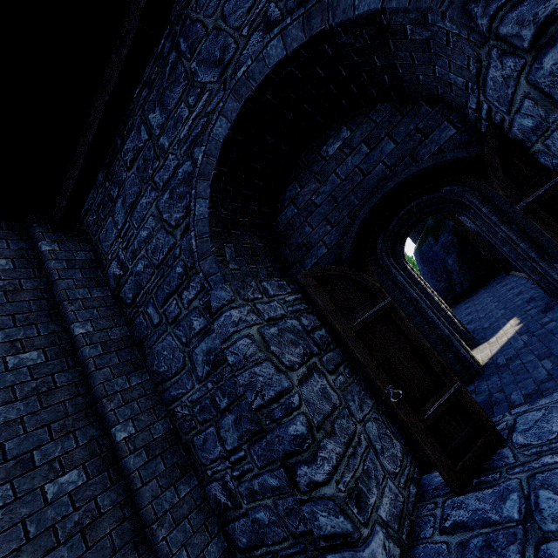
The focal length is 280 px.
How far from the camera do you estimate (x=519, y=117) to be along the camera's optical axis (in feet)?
6.98

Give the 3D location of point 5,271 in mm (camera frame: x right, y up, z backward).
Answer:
(-3762, 102, -3840)

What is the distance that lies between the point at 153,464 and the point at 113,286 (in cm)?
263

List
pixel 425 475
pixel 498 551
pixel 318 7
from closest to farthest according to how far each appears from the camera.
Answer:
pixel 498 551, pixel 318 7, pixel 425 475

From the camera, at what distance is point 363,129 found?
3.49 m

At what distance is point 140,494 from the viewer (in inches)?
123

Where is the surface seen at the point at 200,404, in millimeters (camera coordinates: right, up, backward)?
(-990, -1570, -3502)

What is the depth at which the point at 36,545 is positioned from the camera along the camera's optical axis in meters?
2.55

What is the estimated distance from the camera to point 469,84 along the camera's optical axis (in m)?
2.33

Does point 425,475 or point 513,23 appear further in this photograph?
point 425,475

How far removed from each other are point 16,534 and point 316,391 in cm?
302

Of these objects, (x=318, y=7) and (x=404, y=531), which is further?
(x=404, y=531)

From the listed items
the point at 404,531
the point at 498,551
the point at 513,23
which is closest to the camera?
the point at 513,23

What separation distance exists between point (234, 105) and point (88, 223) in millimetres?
3521

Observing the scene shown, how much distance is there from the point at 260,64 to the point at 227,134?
2.27 ft

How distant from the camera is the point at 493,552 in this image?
1961 millimetres

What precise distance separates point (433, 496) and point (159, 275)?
403cm

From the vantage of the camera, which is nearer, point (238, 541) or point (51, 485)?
point (51, 485)

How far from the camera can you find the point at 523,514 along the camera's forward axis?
207 cm

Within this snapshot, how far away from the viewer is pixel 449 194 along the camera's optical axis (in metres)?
5.16

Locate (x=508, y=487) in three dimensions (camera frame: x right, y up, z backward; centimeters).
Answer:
(195, -177, -236)

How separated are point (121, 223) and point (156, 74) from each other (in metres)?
2.07

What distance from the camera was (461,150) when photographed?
2854 millimetres
